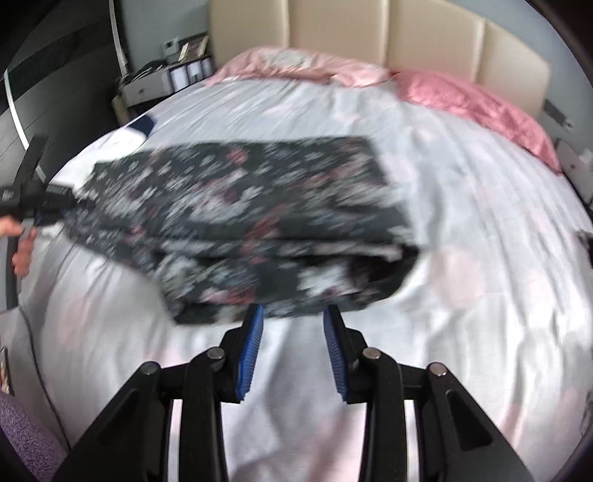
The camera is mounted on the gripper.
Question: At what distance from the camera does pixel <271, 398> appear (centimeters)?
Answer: Around 13.2 centimeters

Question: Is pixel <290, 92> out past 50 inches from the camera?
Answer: No

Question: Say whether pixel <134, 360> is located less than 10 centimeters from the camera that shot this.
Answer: No

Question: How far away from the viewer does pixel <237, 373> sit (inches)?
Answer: Around 2.6 inches

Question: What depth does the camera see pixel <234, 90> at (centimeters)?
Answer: Around 59.4 centimeters

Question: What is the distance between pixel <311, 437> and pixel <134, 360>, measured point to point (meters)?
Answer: Around 0.151 meters

